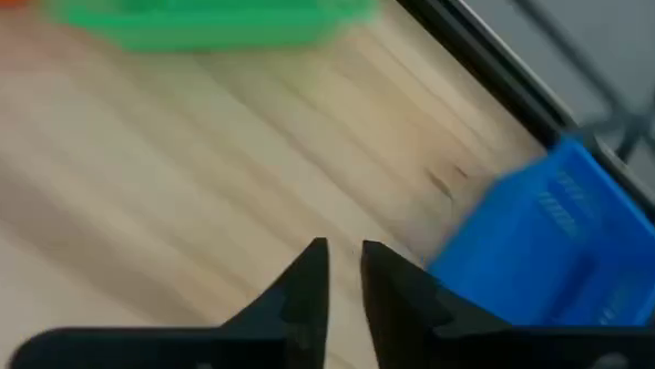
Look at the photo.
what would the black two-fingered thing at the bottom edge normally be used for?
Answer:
gripping and picking up objects
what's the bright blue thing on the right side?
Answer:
It looks like a blue plastic basket or bin.
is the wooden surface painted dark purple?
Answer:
No, it's a pale, light-brown wood with visible grain.
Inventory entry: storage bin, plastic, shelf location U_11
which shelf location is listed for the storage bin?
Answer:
U_11
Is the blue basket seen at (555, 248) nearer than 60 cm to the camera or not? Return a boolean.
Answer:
true
